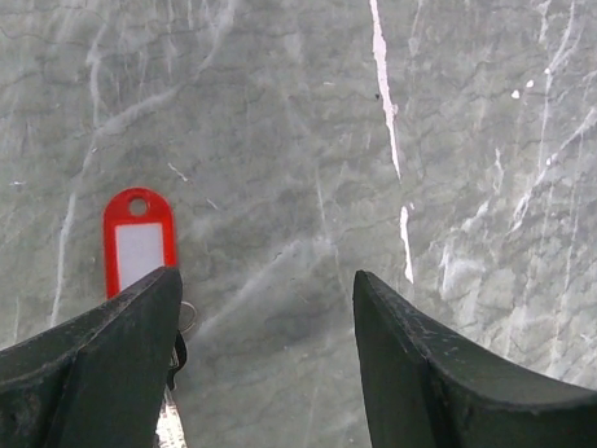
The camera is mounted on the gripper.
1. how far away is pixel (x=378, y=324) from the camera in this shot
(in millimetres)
112 mm
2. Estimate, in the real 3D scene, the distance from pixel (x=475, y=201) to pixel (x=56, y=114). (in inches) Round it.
7 in
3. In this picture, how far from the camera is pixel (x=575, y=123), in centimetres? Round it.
24 cm
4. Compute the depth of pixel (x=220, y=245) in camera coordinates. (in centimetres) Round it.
17 cm
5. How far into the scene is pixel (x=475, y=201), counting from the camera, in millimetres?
219 mm
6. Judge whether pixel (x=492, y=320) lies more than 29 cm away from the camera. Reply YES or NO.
NO
